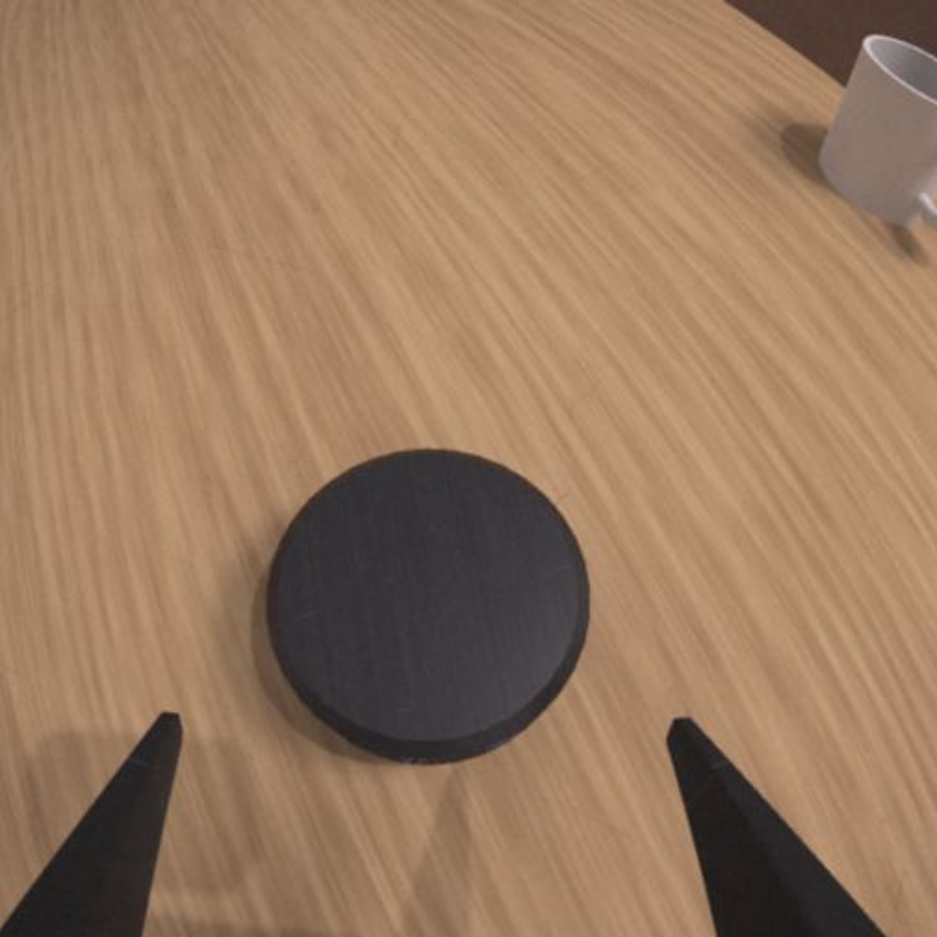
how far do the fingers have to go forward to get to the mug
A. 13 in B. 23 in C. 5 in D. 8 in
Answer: D.
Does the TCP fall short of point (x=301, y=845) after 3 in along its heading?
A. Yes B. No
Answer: B.
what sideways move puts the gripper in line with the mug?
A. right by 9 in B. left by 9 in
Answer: A.
